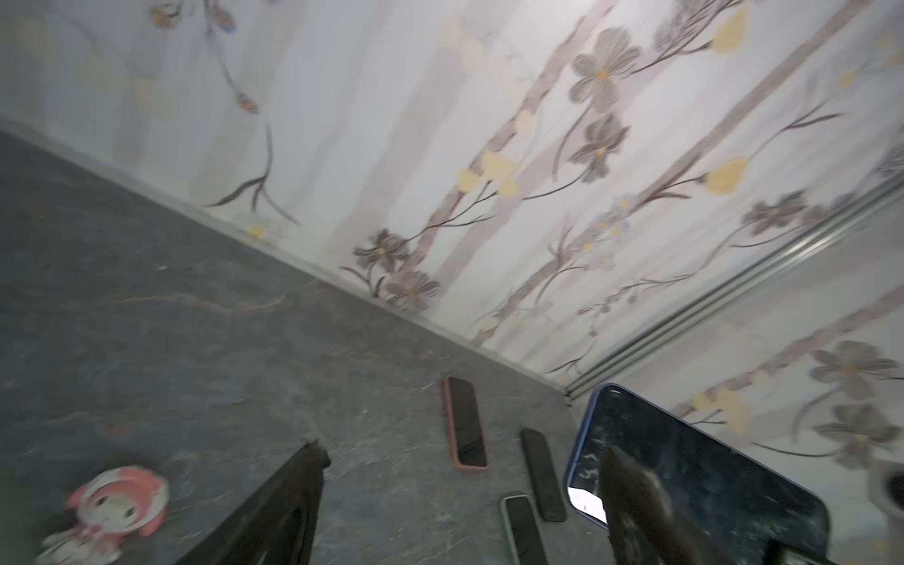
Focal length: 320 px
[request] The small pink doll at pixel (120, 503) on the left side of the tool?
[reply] yes
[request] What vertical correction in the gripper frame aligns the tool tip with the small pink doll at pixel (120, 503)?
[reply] down by 15.5 cm
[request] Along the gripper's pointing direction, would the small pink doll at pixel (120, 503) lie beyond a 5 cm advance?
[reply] yes
